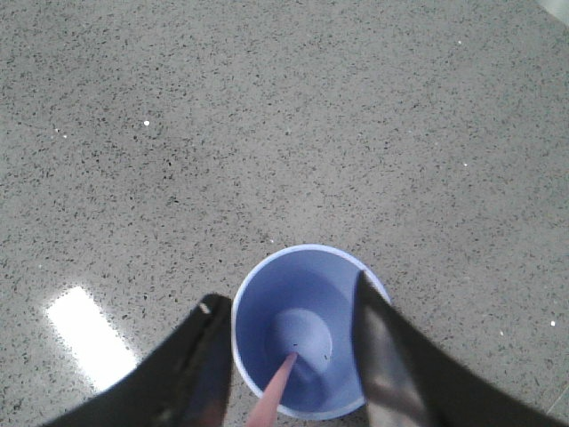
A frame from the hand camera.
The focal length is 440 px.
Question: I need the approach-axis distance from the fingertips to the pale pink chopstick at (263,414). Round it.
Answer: 0.02 metres

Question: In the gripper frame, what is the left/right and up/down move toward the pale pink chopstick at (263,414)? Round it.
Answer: 0.01 metres to the left, then 0.05 metres down

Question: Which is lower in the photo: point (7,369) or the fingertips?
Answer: point (7,369)

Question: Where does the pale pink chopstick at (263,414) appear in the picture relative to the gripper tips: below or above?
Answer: below

